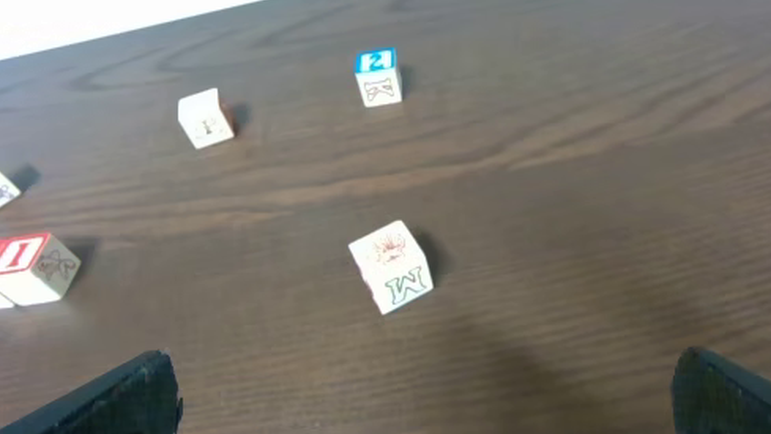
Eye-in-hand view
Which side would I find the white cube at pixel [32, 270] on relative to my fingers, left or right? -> left
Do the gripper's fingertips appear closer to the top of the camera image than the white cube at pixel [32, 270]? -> no
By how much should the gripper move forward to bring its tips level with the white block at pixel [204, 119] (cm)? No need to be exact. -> 29cm
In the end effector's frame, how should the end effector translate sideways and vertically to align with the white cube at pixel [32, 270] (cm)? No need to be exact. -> left 22cm; down 8cm
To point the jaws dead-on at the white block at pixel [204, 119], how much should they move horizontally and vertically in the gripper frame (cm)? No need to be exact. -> left 16cm; down 3cm
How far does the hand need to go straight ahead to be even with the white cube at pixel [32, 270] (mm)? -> 175mm
